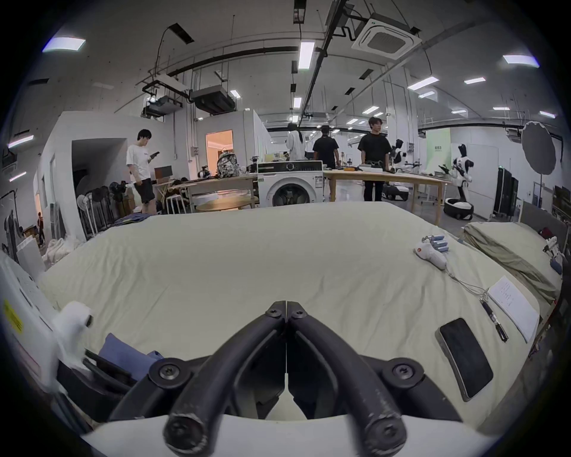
pixel column 312, row 175 vs pixel column 310, row 347 nearer camera: pixel column 310, row 347
pixel column 365, row 117 vs pixel column 186, row 103 nearer camera: pixel column 186, row 103
pixel column 399, row 142 vs pixel column 277, row 173 nearer camera: pixel column 277, row 173
viewer distance to pixel column 145, row 220: 0.91 meters
